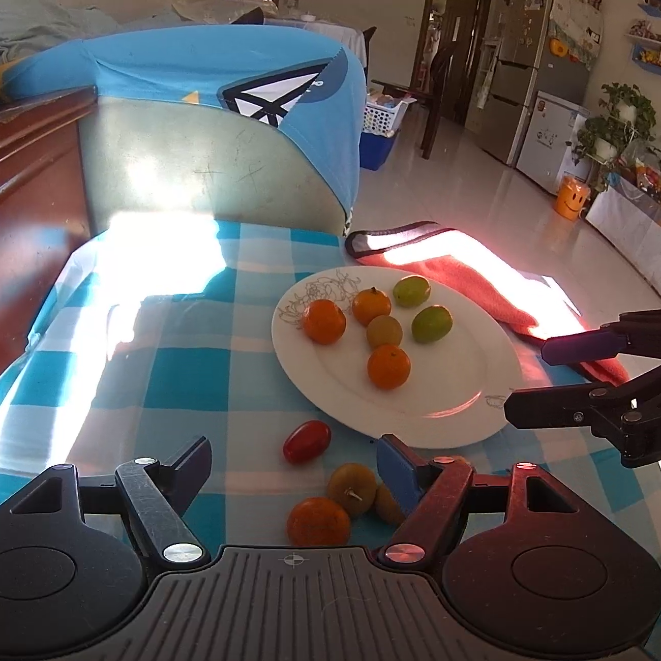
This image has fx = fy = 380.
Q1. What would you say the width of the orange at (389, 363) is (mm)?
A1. 30 millimeters wide.

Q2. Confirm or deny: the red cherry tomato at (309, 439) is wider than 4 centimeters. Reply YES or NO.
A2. NO

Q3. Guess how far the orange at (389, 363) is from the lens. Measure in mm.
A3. It's roughly 248 millimeters from the lens.

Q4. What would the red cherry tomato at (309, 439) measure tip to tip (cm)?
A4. It measures roughly 3.1 centimeters.

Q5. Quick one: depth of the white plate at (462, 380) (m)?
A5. Close to 0.269 meters.

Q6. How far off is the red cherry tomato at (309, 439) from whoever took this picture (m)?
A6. It's roughly 0.210 meters from the lens.

